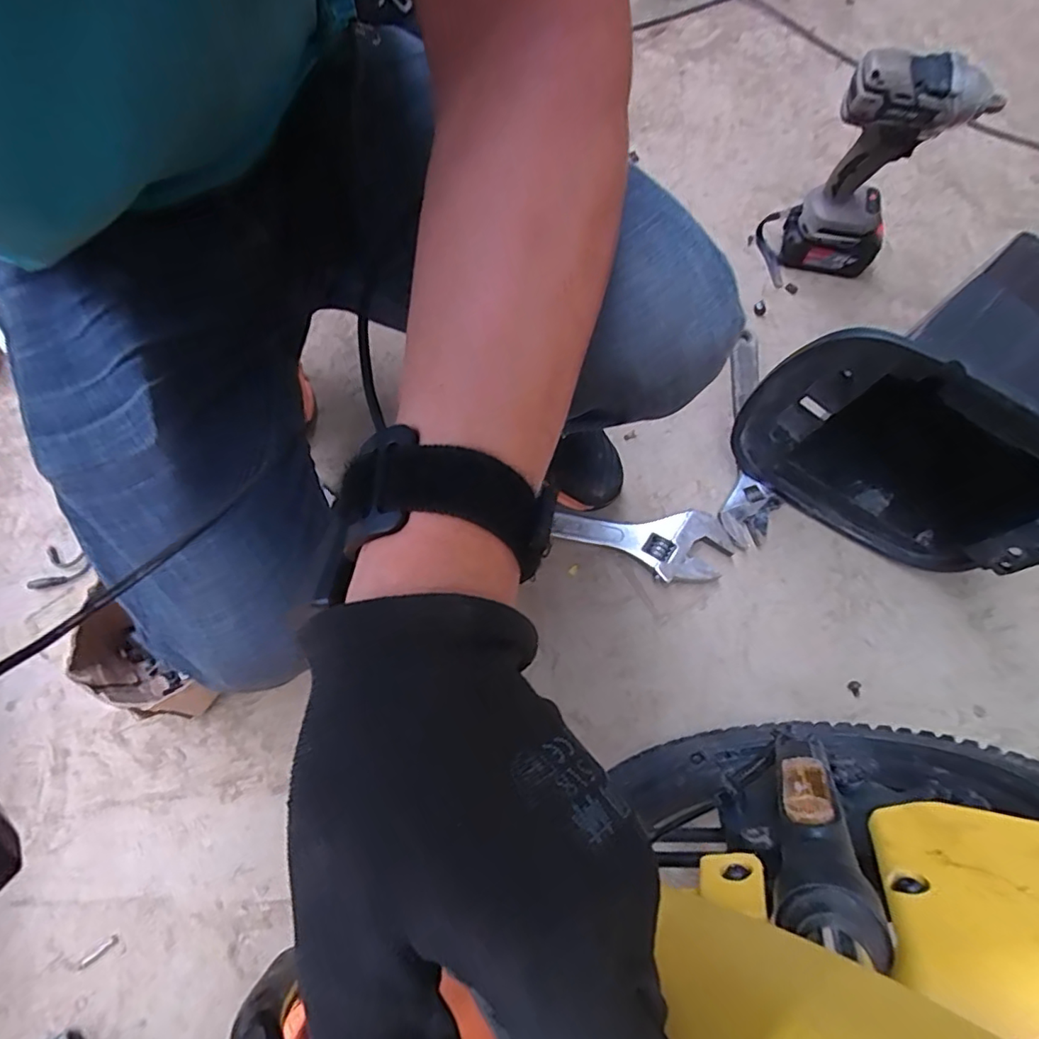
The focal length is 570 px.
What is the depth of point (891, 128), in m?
0.66
